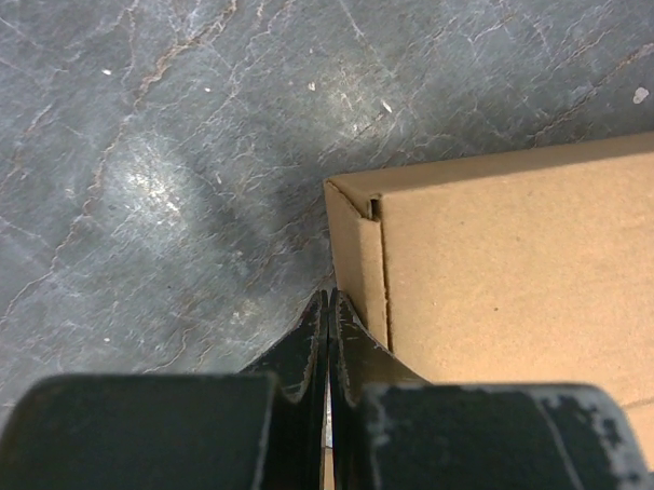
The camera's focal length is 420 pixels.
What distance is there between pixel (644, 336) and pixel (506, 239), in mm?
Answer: Around 67 mm
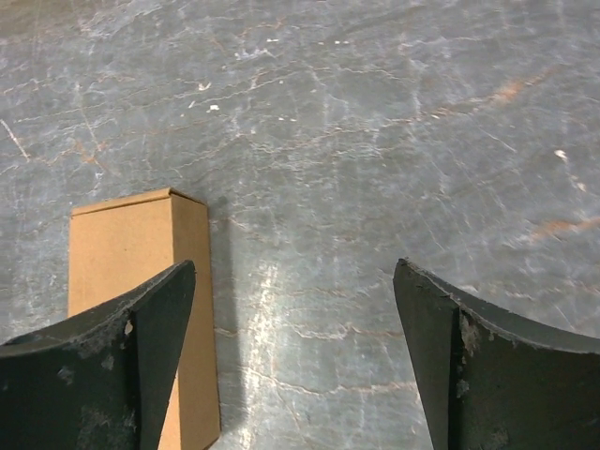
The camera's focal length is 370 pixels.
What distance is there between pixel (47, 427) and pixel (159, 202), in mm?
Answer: Around 208 mm
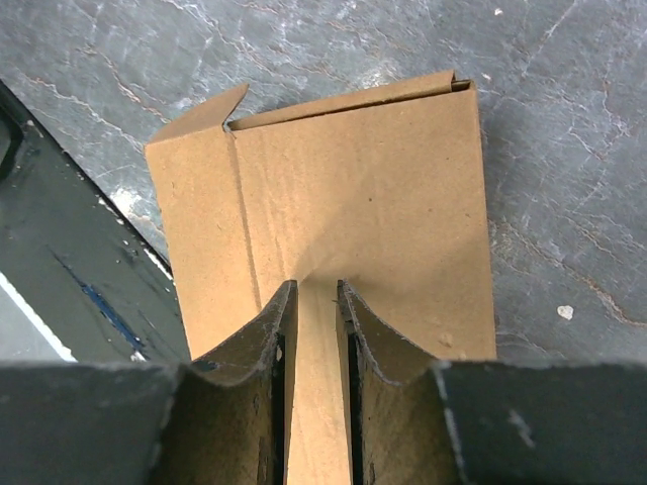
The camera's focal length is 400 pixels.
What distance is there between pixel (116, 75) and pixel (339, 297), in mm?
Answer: Around 203 mm
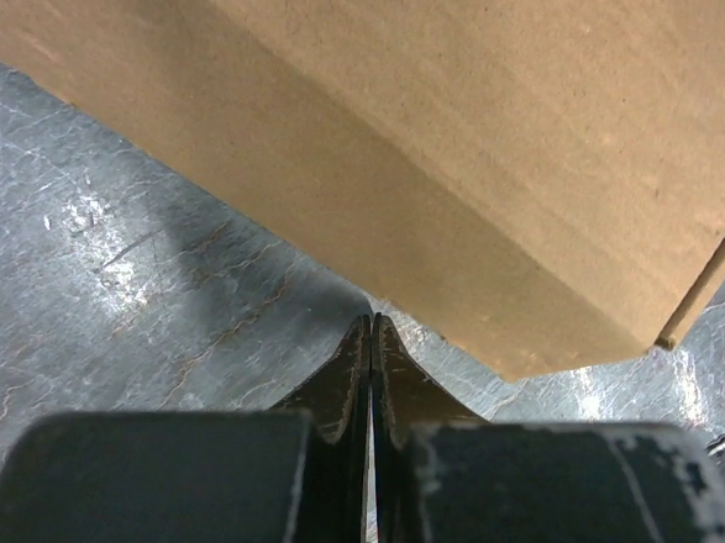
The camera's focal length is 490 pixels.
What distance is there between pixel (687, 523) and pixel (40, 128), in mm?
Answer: Around 141 mm
